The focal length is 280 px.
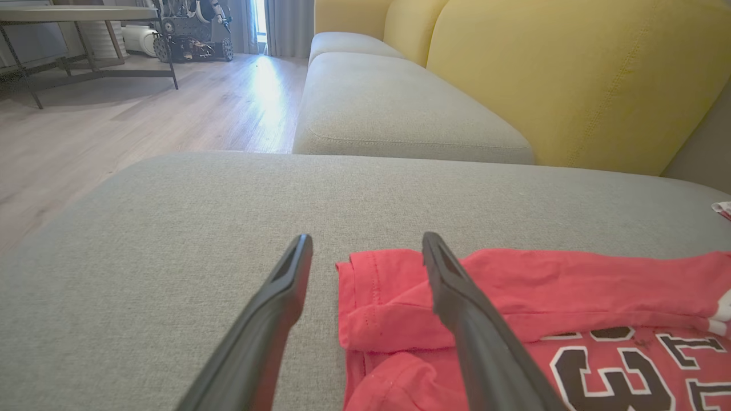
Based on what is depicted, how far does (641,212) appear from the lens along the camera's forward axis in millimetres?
341

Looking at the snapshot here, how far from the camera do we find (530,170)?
43.4 cm

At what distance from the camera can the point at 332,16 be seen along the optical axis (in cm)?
240.9

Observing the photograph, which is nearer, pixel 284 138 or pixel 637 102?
pixel 637 102

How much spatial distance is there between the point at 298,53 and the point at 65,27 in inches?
81.89

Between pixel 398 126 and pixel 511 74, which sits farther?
pixel 511 74

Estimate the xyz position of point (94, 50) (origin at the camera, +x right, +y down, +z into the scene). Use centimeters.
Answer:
(-219.3, -135.2, 213.4)

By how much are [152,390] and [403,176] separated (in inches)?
12.43

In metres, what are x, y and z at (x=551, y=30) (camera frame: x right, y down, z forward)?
(0.458, -0.458, 0.661)

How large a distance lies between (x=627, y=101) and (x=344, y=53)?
1139mm

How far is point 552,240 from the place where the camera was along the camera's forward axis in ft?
0.90

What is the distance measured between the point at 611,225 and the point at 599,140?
0.41m

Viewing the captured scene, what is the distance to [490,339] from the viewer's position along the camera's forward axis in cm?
6.3

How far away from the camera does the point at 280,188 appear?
318 mm

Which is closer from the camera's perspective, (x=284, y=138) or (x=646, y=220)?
(x=646, y=220)

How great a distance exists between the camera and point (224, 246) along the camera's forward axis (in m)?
0.24

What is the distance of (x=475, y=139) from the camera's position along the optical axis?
0.62 m
